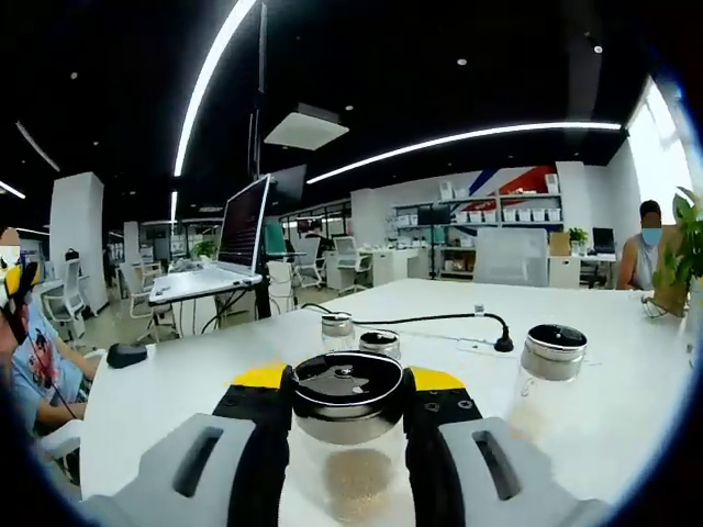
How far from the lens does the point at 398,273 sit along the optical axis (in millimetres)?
3417

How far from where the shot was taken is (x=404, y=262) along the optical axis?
3.534 meters

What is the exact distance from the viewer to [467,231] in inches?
183.46

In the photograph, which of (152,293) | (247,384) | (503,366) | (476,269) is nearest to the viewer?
(247,384)

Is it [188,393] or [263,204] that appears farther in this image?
[263,204]

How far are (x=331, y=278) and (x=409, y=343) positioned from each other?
151.11 inches

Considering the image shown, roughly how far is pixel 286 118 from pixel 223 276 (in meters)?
2.733

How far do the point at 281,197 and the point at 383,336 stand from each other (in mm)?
1748

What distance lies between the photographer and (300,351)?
1.284 ft

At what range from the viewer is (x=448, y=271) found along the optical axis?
478.1 cm

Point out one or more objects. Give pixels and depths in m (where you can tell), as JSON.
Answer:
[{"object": "black cable", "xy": [441, 317]}, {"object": "seasoning bottle", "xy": [350, 434], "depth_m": 0.078}, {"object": "laptop", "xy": [244, 225], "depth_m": 0.559}, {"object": "dark mouse", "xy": [126, 355]}, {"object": "wide white worktop", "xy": [198, 384], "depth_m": 0.255}]

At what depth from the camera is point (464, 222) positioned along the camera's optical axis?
4.600 meters

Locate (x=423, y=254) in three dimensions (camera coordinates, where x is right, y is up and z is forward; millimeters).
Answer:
(1342, 158, 4036)

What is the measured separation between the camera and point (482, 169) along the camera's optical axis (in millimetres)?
4395

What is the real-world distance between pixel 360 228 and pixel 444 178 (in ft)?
8.059

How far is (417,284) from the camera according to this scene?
917mm

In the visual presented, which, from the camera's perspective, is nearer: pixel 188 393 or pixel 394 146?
pixel 188 393

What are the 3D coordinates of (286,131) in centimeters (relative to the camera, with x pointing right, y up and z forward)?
(-88.4, 185.4, 279.9)
